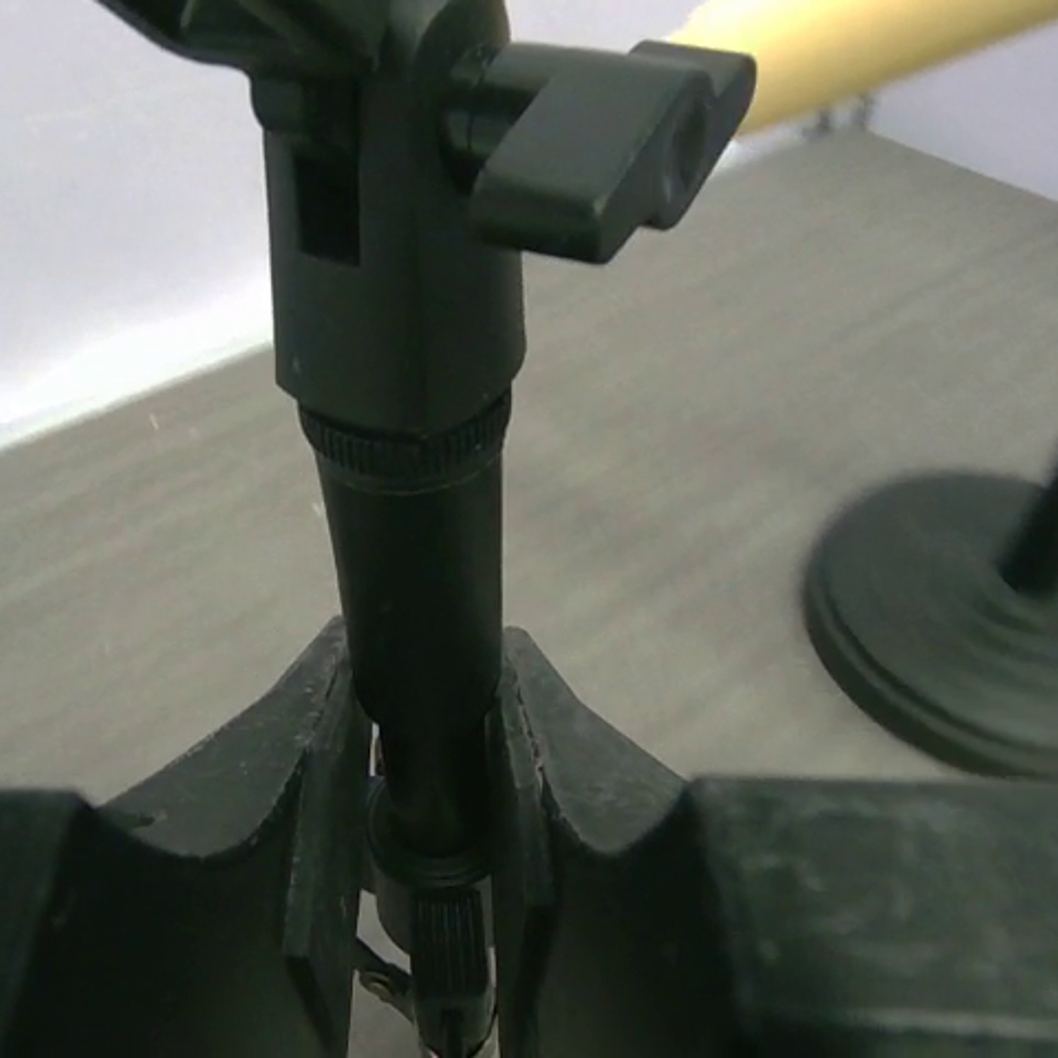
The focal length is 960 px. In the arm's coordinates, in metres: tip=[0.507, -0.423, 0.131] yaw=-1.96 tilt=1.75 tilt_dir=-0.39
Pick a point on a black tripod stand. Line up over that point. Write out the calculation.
Black tripod stand: pixel (411, 441)
Going straight down, the gripper lands at: (443, 958)
Gap right in the picture ≈ 0.002 m
Gap up in the picture ≈ -0.032 m, ignoring height (the point only appears above the landing spot because of the viewpoint)
Picture right, in the arm's axes = (cos(yaw), sin(yaw)) = (cos(-1.96), sin(-1.96)) = (-0.379, -0.925)
Picture up, in the arm's axes = (-sin(yaw), cos(yaw)) = (0.925, -0.379)
Move = gap right × picture right + gap up × picture up = 0.002 × (-0.379, -0.925) + (-0.032) × (0.925, -0.379) = (-0.030, 0.010) m
Target = tip + move = (0.507, -0.423) + (-0.030, 0.010) = (0.477, -0.413) m
Length of the move = √((-0.030)² + 0.010²) = 0.032 m
Lined up to begin with (within 0.02 m)? 0.032 ≥ 0.02, so no
